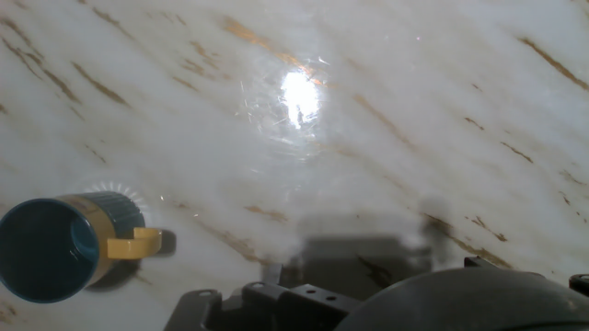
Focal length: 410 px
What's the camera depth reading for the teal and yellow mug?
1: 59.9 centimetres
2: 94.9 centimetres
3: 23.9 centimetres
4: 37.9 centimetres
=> 4
